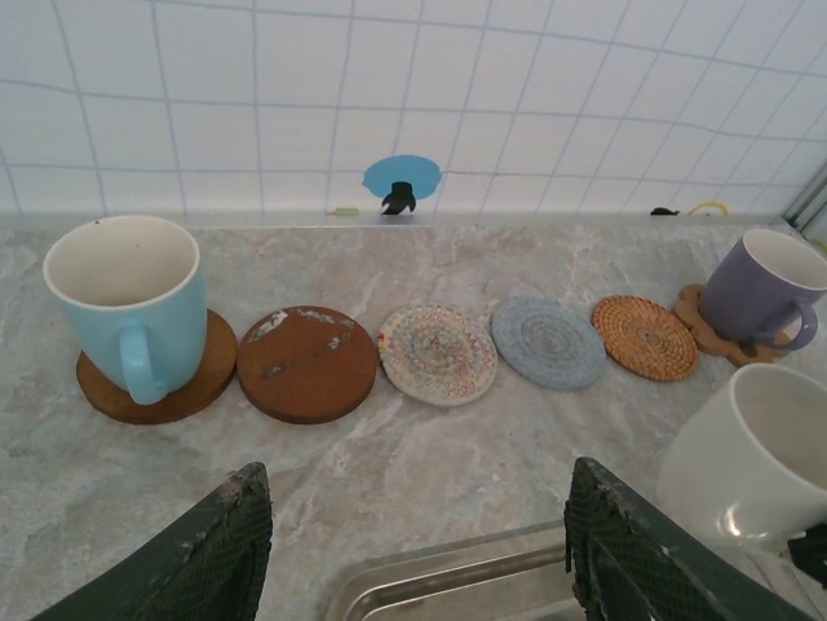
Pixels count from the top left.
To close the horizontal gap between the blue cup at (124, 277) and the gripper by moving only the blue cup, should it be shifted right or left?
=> right
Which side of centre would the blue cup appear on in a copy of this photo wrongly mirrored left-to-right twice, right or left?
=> left
